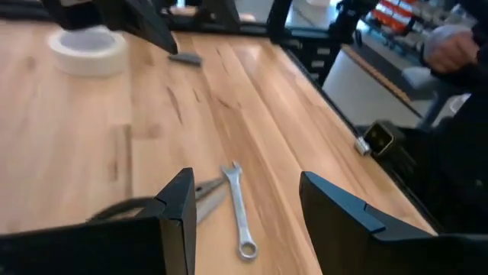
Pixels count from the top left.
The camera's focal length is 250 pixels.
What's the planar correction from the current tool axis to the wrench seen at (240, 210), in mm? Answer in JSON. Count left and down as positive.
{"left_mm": 17, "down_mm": 118}
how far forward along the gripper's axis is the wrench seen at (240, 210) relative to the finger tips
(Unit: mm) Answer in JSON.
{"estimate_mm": 144}
